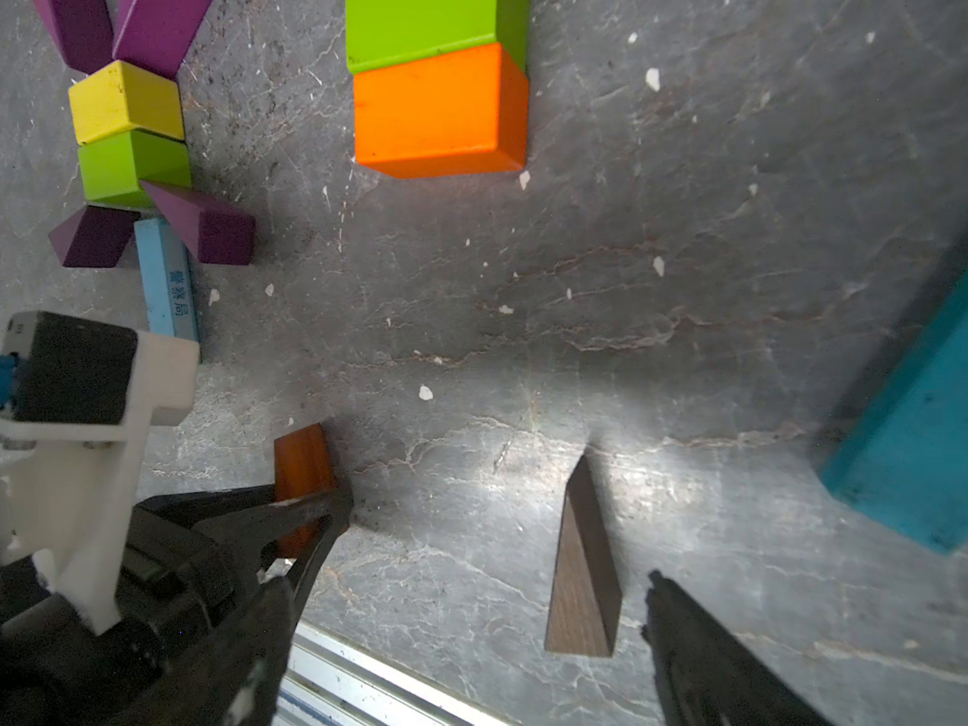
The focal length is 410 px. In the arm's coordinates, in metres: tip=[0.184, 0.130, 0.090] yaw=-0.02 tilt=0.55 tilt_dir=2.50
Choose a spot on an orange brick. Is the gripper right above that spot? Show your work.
Orange brick: at (443, 107)
Going straight down, the gripper lands at: (568, 466)
Offset right in the picture ≈ -0.039 m
Offset up in the picture ≈ 0.123 m
Picture right, in the arm's axes = (cos(yaw), sin(yaw)) = (cos(-0.02), sin(-0.02)) = (1.000, -0.020)
Picture up, in the arm's axes = (-sin(yaw), cos(yaw)) = (0.020, 1.000)
Move = offset right × picture right + offset up × picture up = -0.039 × (1.000, -0.020) + 0.123 × (0.020, 1.000) = (-0.037, 0.124) m
Goal = tip + move = (0.184, 0.130) + (-0.037, 0.124) = (0.147, 0.254) m
Length of the move = √((-0.037)² + 0.124²) = 0.129 m
Lined up (within 0.02 m)? 0.129 ≥ 0.02, so no
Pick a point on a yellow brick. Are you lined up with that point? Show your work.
Yellow brick: at (124, 99)
Going straight down, the gripper lands at: (568, 466)
Offset right in the picture ≈ -0.234 m
Offset up in the picture ≈ 0.158 m
Picture right, in the arm's axes = (cos(yaw), sin(yaw)) = (cos(-0.02), sin(-0.02)) = (1.000, -0.020)
Picture up, in the arm's axes = (-sin(yaw), cos(yaw)) = (0.020, 1.000)
Move = offset right × picture right + offset up × picture up = -0.234 × (1.000, -0.020) + 0.158 × (0.020, 1.000) = (-0.231, 0.163) m
Goal = tip + move = (0.184, 0.130) + (-0.231, 0.163) = (-0.047, 0.293) m
Length of the move = √((-0.231)² + 0.163²) = 0.283 m
Lined up (within 0.02 m)? 0.283 ≥ 0.02, so no
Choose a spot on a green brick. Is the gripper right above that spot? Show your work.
Green brick: at (398, 31)
Going straight down, the gripper lands at: (568, 466)
Offset right in the picture ≈ -0.057 m
Offset up in the picture ≈ 0.148 m
Picture right, in the arm's axes = (cos(yaw), sin(yaw)) = (cos(-0.02), sin(-0.02)) = (1.000, -0.020)
Picture up, in the arm's axes = (-sin(yaw), cos(yaw)) = (0.020, 1.000)
Move = offset right × picture right + offset up × picture up = -0.057 × (1.000, -0.020) + 0.148 × (0.020, 1.000) = (-0.054, 0.149) m
Goal = tip + move = (0.184, 0.130) + (-0.054, 0.149) = (0.130, 0.279) m
Length of the move = √((-0.054)² + 0.149²) = 0.158 m
Lined up (within 0.02 m)? 0.158 ≥ 0.02, so no
